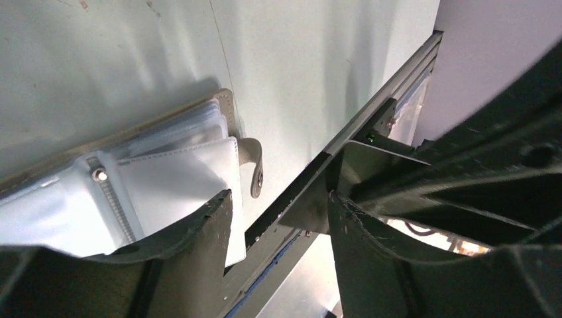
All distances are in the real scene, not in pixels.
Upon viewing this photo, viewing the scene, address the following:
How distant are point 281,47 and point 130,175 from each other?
0.13m

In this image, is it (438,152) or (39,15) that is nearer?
(39,15)

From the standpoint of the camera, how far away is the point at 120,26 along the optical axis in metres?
0.11

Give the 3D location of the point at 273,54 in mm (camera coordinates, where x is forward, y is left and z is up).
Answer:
(190, 7, 70)

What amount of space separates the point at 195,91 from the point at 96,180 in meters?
0.06

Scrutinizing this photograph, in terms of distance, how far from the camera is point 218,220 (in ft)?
0.36

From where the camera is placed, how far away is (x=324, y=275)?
1.698ft

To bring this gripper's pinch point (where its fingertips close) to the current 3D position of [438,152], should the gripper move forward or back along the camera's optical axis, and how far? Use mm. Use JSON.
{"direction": "back", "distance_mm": 21}

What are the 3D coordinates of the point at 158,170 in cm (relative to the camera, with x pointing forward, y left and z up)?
(13.0, 5.7, -0.5)

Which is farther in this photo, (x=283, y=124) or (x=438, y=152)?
(x=283, y=124)

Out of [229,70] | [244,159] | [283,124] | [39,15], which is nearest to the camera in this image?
[39,15]

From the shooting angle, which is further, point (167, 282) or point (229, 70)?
point (229, 70)

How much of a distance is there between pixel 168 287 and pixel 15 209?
0.272 ft

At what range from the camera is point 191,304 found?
3.11 inches

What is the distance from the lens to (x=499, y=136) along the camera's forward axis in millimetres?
113

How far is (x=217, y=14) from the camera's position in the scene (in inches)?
5.73

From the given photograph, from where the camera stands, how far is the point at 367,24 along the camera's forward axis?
0.928 feet

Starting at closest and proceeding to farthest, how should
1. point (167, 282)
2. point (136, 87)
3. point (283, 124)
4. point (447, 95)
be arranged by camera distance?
point (167, 282), point (136, 87), point (283, 124), point (447, 95)

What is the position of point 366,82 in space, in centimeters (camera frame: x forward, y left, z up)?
(33.5, -9.8, 9.0)

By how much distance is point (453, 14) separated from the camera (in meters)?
0.49

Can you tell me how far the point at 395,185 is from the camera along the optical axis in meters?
0.14

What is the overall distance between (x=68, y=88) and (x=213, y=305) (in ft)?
0.32

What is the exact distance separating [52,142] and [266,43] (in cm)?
12.6

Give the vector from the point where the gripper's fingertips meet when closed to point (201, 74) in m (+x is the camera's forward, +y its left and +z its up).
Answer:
(0.002, 0.042, 0.064)

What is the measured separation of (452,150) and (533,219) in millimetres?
46

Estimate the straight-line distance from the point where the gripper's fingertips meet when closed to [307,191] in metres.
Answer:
0.17

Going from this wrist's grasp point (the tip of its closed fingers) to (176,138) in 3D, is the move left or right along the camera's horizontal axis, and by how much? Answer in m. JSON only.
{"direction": "left", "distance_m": 0.052}
